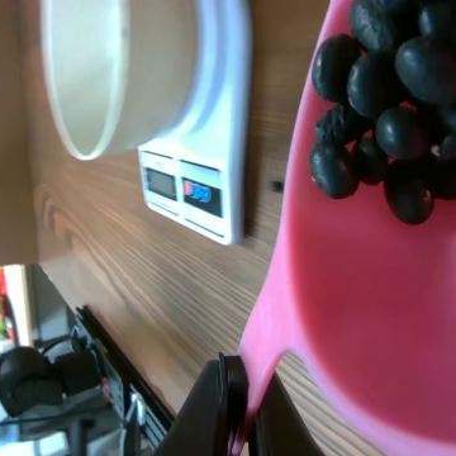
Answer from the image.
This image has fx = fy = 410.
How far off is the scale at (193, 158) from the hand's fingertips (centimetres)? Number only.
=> 26.0
